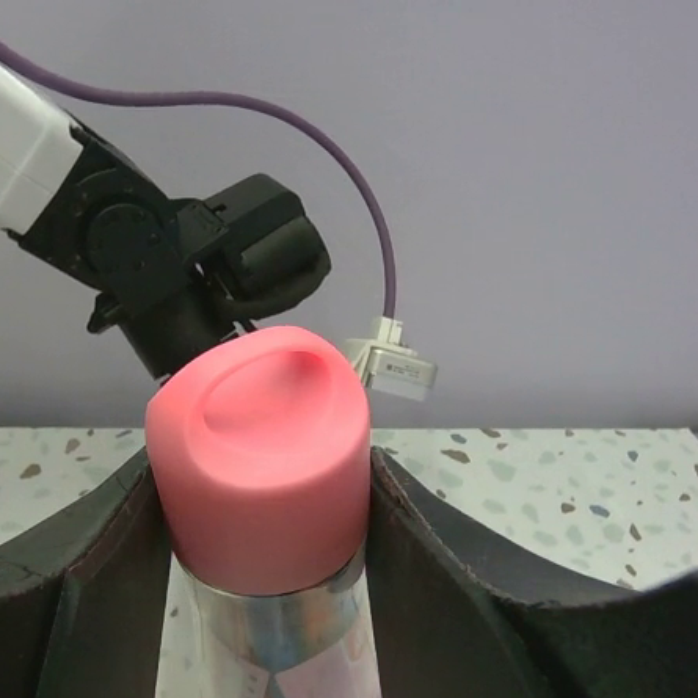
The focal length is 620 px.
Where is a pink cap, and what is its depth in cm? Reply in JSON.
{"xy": [258, 438], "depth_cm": 10.3}
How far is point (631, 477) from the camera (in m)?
0.540
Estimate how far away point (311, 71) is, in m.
0.445
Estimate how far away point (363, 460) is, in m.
0.108
